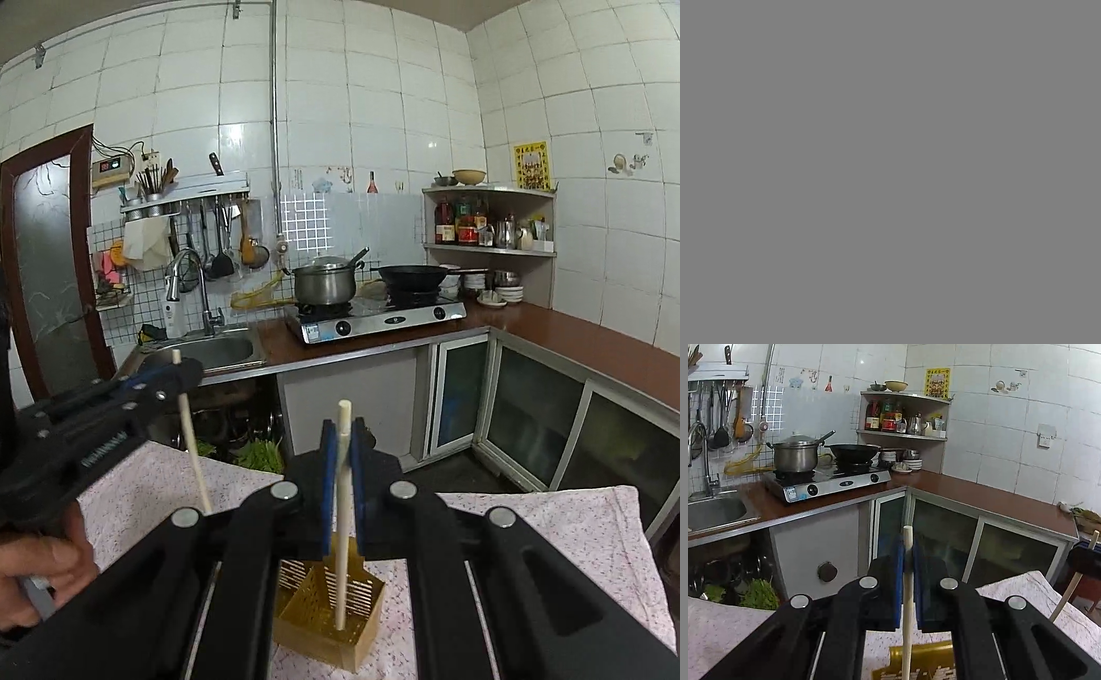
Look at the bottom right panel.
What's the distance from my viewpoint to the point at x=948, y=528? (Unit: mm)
1384 mm.

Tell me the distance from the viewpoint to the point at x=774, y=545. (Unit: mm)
855 mm from the camera.

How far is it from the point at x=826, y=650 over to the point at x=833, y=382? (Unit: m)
About 1.690 m apart.

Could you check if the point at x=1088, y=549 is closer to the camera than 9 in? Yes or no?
yes

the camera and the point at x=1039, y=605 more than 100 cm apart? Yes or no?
no

